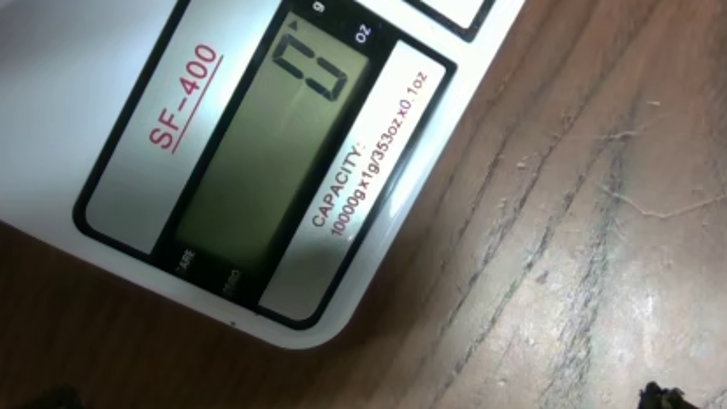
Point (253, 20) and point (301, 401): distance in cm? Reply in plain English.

I'd say 9cm.

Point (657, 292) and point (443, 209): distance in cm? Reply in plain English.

I'd say 6cm.

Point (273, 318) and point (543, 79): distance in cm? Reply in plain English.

I'd say 9cm.

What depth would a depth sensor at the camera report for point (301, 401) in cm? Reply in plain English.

15cm or so.

